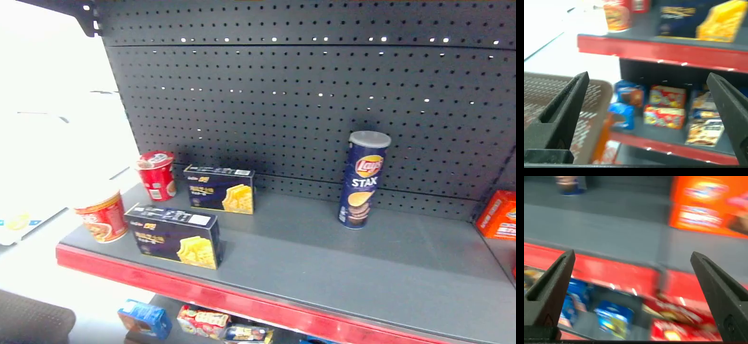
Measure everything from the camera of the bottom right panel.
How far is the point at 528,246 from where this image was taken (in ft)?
0.72

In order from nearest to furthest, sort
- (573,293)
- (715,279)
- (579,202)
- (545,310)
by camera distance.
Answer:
(545,310) < (715,279) < (579,202) < (573,293)

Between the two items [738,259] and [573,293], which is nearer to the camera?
[738,259]

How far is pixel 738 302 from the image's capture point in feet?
0.26

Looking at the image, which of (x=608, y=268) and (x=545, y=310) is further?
(x=608, y=268)

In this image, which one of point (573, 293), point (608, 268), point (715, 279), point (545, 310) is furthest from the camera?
point (573, 293)

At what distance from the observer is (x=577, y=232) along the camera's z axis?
240 mm

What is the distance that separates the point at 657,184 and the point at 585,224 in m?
0.21

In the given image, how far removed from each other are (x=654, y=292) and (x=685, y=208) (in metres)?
0.13

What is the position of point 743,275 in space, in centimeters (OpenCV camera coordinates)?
(12.4, 1.8, 18.6)

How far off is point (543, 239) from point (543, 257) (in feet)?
0.09

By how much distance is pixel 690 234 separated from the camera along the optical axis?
24.8 cm

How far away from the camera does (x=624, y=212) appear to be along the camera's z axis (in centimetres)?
30.2

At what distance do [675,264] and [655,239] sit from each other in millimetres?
59

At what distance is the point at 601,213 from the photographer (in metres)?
0.29

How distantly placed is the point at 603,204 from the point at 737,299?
30.6 cm

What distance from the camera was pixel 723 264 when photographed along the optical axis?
198 mm

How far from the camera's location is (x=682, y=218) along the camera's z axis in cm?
24.0

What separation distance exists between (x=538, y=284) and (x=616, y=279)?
0.13 meters

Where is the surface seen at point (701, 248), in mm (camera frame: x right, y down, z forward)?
(92, -16, 221)

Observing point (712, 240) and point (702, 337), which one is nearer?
point (712, 240)

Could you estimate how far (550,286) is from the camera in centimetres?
8.0

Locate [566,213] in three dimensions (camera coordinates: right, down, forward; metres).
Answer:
(-0.137, -0.091, 0.287)
